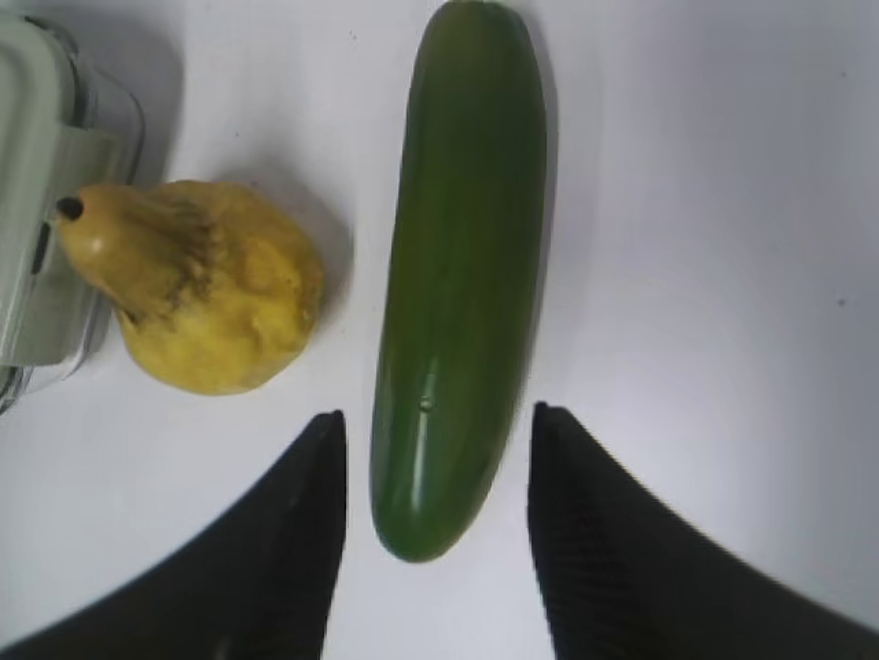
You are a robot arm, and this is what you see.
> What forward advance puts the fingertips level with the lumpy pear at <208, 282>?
approximately 3.4 in
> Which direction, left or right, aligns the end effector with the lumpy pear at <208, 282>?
left
